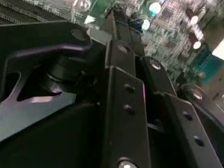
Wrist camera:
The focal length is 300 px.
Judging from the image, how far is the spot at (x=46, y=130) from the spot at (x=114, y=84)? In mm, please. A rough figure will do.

About 26 mm.

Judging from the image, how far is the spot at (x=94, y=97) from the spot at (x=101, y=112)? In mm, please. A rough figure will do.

About 15 mm.

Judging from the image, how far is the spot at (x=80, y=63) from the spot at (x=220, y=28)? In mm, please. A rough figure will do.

About 137 mm.

